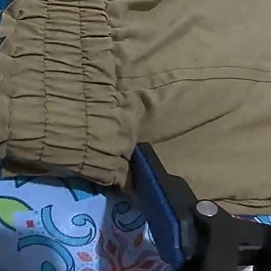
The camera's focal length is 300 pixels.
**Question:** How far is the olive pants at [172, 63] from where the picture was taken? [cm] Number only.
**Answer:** 14.1

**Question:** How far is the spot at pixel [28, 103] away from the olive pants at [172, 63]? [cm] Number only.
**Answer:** 7.2

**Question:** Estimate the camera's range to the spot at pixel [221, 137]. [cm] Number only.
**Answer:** 14.9

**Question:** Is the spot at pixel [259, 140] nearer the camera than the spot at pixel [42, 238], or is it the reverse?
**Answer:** spot at pixel [42, 238]

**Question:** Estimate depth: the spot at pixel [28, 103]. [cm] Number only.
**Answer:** 10.3

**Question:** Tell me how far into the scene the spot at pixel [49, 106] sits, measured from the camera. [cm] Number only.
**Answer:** 10.6

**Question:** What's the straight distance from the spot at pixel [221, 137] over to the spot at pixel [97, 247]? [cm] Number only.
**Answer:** 7.9

